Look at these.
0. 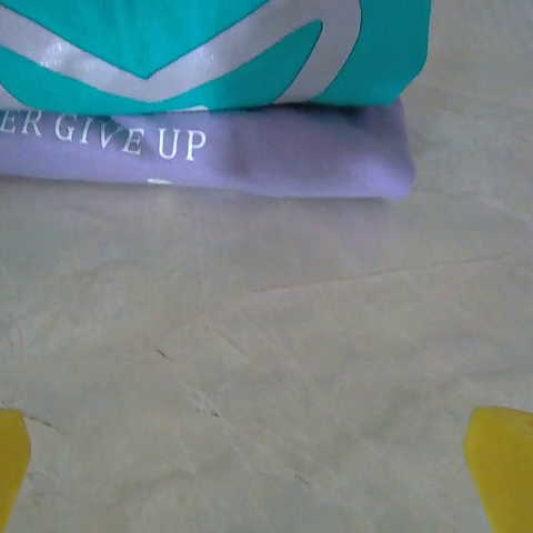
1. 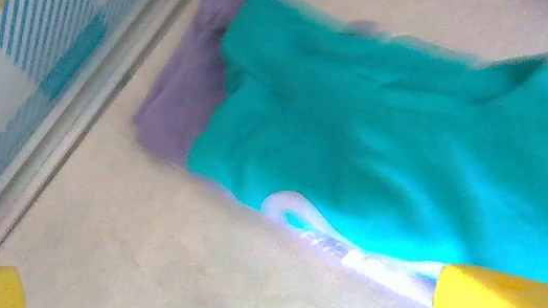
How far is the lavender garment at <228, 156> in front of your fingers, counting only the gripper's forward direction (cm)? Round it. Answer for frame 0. 10 centimeters
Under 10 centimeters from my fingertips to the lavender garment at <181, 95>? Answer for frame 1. Nope
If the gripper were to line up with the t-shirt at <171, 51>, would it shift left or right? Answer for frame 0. Left
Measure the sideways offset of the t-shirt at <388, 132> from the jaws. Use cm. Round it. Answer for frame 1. Right 9 centimeters
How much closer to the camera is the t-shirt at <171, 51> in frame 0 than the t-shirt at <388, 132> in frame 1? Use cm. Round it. 9 centimeters
